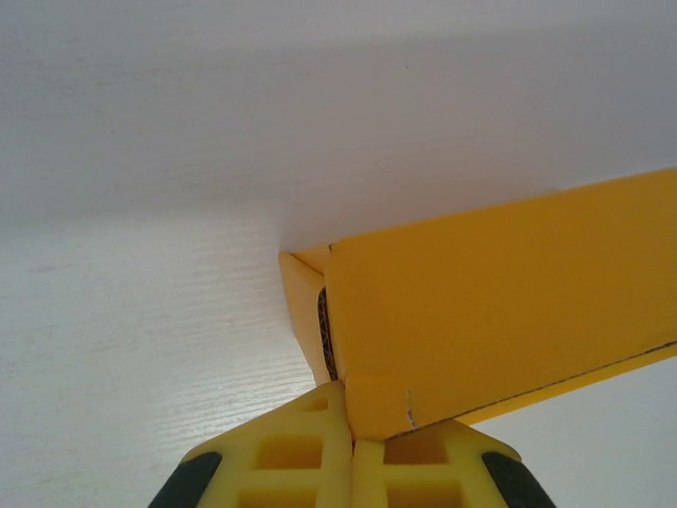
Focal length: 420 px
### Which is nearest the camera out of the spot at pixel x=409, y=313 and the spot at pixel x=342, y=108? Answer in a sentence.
Pretty sure it's the spot at pixel x=409, y=313.

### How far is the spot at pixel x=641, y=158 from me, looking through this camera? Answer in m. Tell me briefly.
Approximately 0.23 m.

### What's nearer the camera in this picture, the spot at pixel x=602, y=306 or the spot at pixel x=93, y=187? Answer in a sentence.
It's the spot at pixel x=602, y=306.

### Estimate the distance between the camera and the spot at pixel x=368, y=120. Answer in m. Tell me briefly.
0.19 m.

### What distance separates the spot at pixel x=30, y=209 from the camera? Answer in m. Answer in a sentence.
It's about 0.16 m away.

